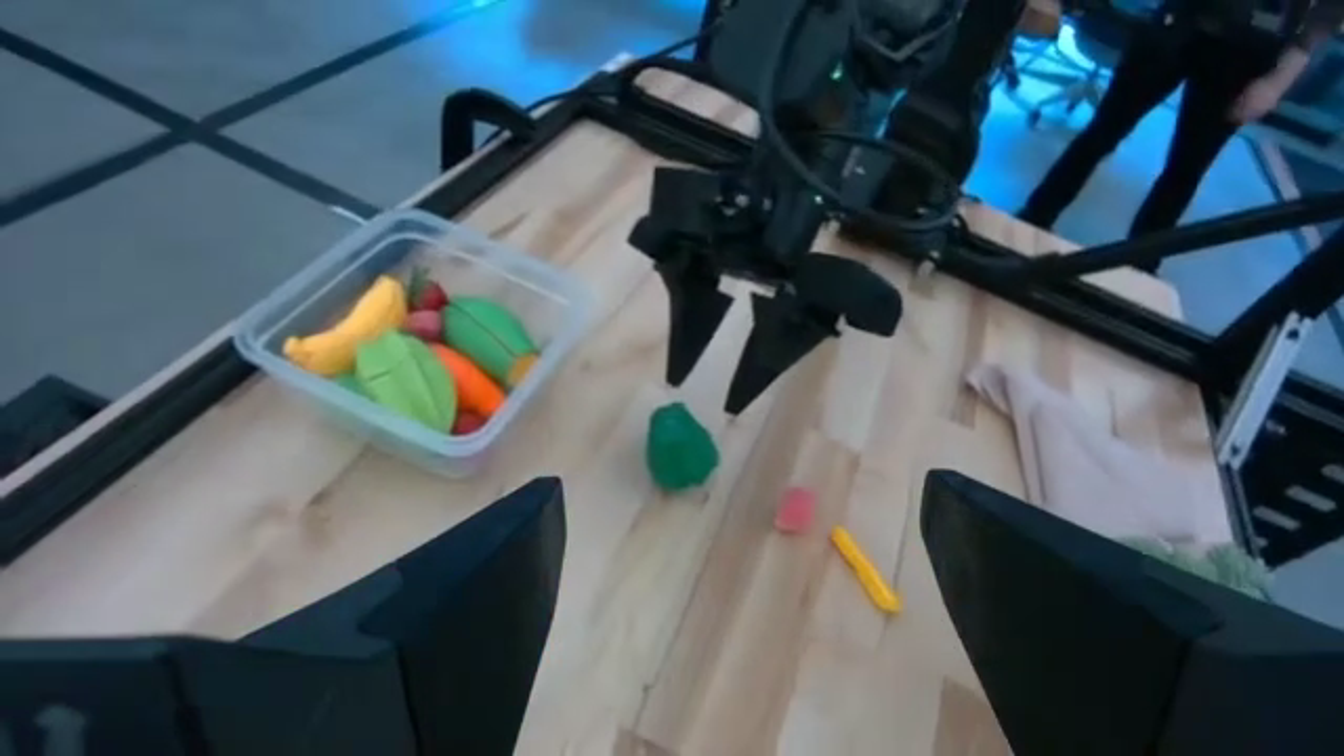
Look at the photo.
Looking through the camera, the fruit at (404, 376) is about 40 cm away.
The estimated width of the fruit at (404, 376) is 6 cm.
